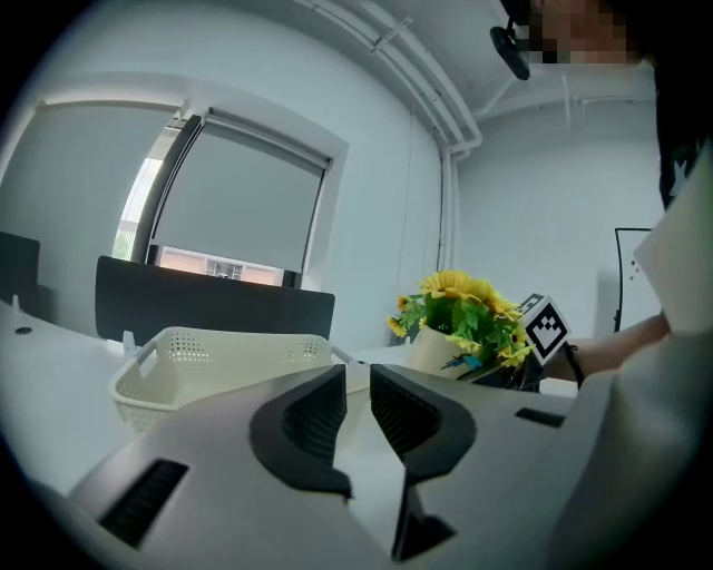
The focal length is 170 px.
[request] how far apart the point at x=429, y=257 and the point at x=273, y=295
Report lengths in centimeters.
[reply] 118.3 centimeters
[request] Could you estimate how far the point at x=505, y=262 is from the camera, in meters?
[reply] 1.186 meters
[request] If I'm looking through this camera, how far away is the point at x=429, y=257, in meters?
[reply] 1.280 meters
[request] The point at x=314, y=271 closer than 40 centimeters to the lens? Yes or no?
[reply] No
